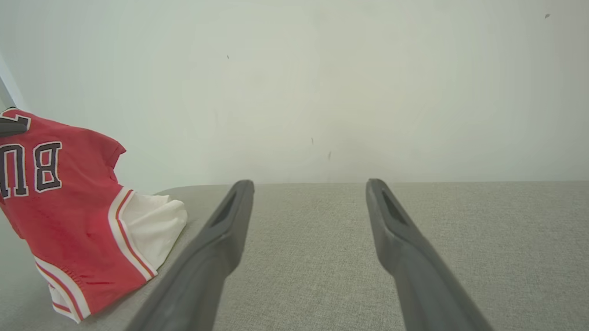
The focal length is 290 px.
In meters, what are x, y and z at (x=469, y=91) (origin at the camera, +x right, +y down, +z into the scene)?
(0.279, -0.118, 0.438)

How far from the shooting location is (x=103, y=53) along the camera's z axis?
73.9cm

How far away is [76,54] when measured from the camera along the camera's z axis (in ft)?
2.555

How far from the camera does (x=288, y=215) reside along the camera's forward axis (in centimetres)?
38.9

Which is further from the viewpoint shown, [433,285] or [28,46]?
[28,46]

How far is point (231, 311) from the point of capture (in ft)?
0.832

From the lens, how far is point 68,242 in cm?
30.8

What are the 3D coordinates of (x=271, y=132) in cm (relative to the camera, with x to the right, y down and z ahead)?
(-4.9, -6.9, 62.3)

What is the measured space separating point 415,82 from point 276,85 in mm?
262

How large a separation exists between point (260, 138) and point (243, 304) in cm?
42.7

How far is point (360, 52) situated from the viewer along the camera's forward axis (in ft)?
1.621

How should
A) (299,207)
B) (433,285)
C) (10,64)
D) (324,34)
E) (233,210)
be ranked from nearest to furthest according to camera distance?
(433,285), (233,210), (299,207), (324,34), (10,64)

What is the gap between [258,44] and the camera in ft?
1.865

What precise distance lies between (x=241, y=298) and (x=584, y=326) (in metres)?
0.258

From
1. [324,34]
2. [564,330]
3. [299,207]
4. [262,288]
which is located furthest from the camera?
[324,34]

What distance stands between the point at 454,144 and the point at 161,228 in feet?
1.557

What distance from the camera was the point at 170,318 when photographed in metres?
0.064

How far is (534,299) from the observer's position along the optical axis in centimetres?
17.4

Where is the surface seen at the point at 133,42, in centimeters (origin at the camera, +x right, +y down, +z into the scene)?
(-36.3, -27.8, 68.8)

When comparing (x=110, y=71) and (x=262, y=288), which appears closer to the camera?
(x=262, y=288)

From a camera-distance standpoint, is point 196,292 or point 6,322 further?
point 6,322

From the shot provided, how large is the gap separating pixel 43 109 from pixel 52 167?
832 mm

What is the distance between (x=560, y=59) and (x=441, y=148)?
0.667 ft
